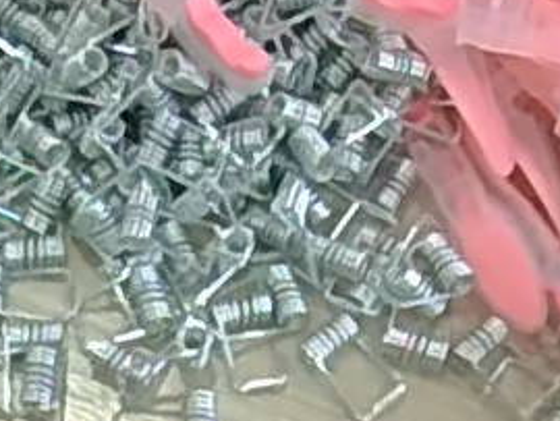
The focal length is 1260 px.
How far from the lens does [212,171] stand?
30.0cm

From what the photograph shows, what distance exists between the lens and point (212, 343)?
0.284 metres

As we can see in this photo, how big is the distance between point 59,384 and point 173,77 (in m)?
0.077

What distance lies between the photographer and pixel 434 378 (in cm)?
28.6

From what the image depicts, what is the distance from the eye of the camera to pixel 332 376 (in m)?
0.283

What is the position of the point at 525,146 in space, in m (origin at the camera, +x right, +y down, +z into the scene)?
(0.058, -0.015, 0.304)

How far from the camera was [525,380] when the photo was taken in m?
0.287

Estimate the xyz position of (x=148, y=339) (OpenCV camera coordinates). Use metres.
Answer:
(-0.030, 0.029, 0.285)

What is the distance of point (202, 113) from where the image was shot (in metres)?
0.301

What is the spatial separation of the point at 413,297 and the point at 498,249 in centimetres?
2.4

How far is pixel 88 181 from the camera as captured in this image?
0.301 meters

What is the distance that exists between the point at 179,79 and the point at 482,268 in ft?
0.273

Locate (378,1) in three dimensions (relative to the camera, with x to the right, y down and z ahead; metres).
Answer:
(0.023, -0.049, 0.300)

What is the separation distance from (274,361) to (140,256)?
0.130 feet

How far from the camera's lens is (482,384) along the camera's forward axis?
0.285 meters

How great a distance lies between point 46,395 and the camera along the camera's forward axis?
0.277 m

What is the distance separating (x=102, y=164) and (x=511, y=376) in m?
0.108
